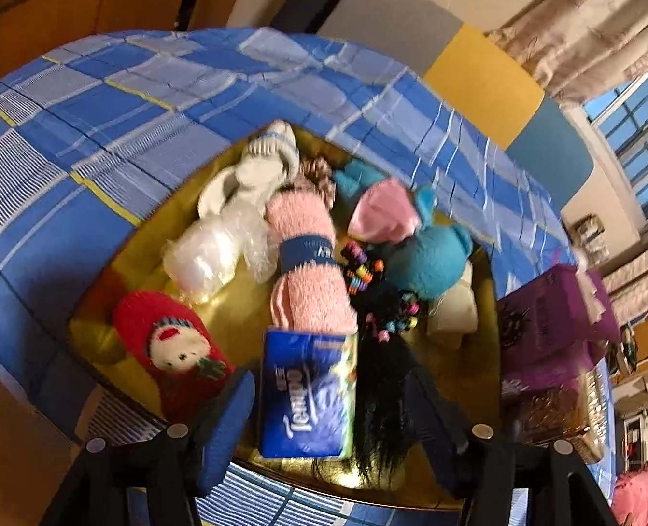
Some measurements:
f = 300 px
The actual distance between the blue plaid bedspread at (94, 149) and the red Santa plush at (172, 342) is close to 23.9 cm.
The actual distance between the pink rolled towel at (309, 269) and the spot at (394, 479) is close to 16.1 cm.
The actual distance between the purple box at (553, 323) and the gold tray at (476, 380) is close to 8.8 cm.
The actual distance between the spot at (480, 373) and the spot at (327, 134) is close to 33.8 cm.
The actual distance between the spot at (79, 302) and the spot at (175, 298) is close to 6.7 cm.
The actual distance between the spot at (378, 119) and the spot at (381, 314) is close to 44.8 cm.
